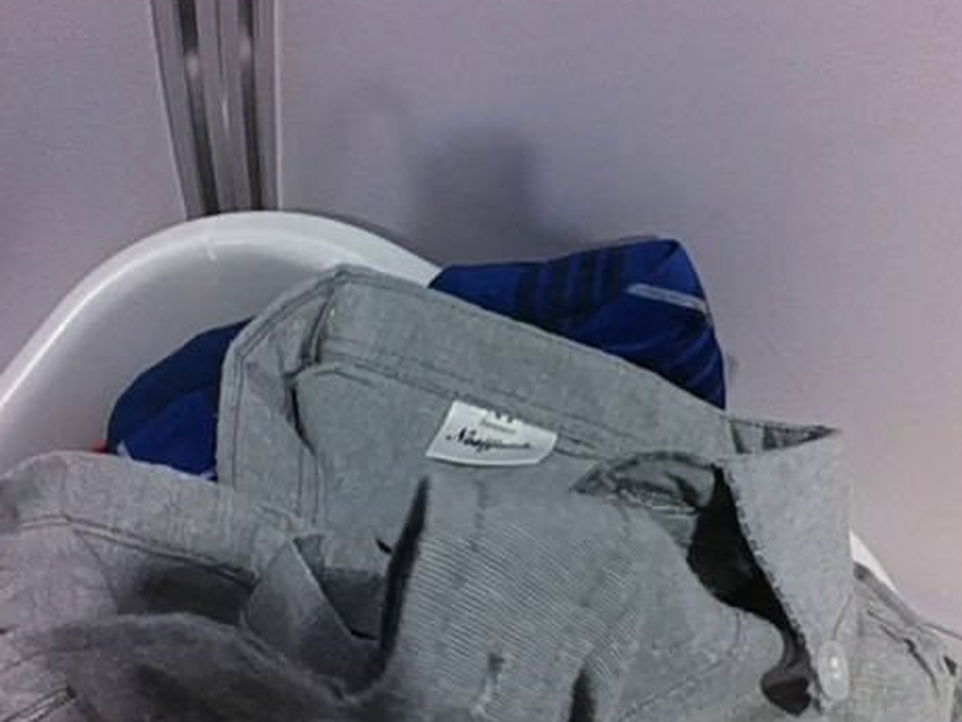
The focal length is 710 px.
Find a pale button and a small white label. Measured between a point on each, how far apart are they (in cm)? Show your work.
Pale button: at (835, 666), depth ~ 13.1 cm
Small white label: at (488, 434), depth ~ 19.8 cm
Gap across the image ~ 8.8 cm
Depth gap = 19.8 - 13.1 = 6.7 cm
Total distance = sqrt(gap across the image**2 + depth gap**2) = sqrt(8.8**2 + 6.7**2) = 11.1 cm
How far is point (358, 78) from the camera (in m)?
0.222
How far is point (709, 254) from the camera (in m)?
0.236
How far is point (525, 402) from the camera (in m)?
0.198
